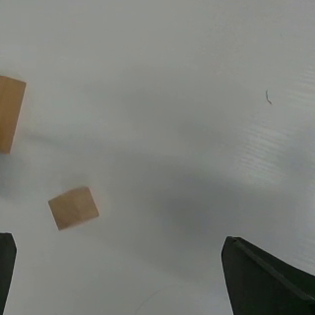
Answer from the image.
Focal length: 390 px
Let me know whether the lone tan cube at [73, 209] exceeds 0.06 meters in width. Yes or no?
no
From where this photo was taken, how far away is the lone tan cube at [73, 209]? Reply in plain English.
The distance from the camera to the lone tan cube at [73, 209] is 343 millimeters.
